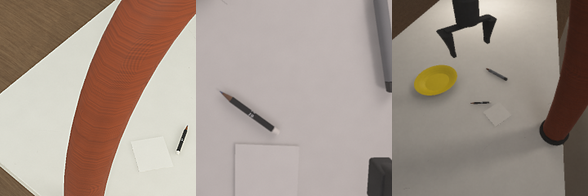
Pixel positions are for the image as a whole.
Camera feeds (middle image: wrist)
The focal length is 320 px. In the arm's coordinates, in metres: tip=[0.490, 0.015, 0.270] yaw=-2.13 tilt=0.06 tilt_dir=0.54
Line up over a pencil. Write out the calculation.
Pencil: at (251, 114)
Where the gripper would land: (265, 82)
Gap right in the image ≈ -0.017 m
Gap up in the image ≈ -0.035 m
Image right, in the arm's axes = (cos(yaw), sin(yaw)) = (cos(-2.13), sin(-2.13)) = (-0.531, -0.848)
Image up, in the arm's axes = (-sin(yaw), cos(yaw)) = (0.848, -0.531)
Move = gap right × image right + gap up × image up = -0.017 × (-0.531, -0.848) + (-0.035) × (0.848, -0.531) = (-0.021, 0.033) m
Target = tip + move = (0.490, 0.015) + (-0.021, 0.033) = (0.469, 0.048) m
Distance to move = √((-0.021)² + 0.033²) = 0.039 m
Lined up before moving (within 0.02 m)? 0.039 ≥ 0.02, so no
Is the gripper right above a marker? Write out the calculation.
Marker: at (385, 38)
Where the gripper would land: (265, 82)
Gap right in the image ≈ 0.131 m
Gap up in the image ≈ 0.051 m
Image right, in the arm's axes = (cos(yaw), sin(yaw)) = (cos(-2.13), sin(-2.13)) = (-0.531, -0.848)
Image up, in the arm's axes = (-sin(yaw), cos(yaw)) = (0.848, -0.531)
Move = gap right × image right + gap up × image up = 0.131 × (-0.531, -0.848) + 0.051 × (0.848, -0.531) = (-0.026, -0.138) m
Target = tip + move = (0.490, 0.015) + (-0.026, -0.138) = (0.464, -0.123) m
Distance to move = √((-0.026)² + (-0.138)²) = 0.140 m
Lined up (within 0.02 m)? 0.140 ≥ 0.02, so no
